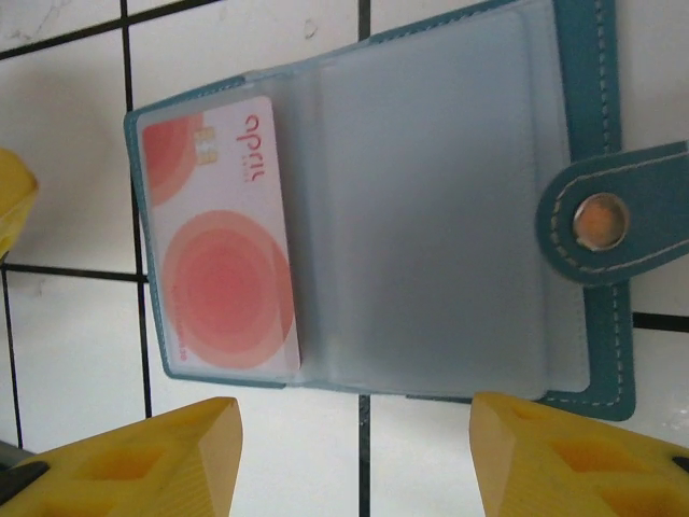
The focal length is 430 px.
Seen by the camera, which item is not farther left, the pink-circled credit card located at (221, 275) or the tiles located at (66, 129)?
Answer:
The pink-circled credit card
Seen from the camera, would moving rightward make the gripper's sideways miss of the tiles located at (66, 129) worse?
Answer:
Yes
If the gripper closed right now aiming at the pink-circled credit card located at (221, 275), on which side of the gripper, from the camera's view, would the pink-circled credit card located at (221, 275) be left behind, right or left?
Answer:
Left
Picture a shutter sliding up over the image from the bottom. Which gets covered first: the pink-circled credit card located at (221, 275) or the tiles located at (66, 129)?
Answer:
The pink-circled credit card
